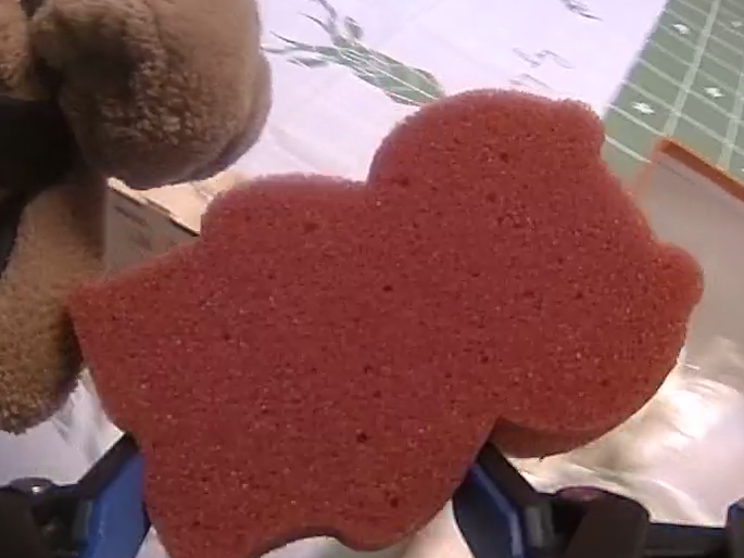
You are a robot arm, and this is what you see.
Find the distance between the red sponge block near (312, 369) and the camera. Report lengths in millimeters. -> 132mm
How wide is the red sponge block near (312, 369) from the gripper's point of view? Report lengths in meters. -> 0.058m
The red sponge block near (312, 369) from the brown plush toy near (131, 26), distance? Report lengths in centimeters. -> 7.0cm
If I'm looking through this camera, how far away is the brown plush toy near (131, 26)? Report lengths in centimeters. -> 14.3cm
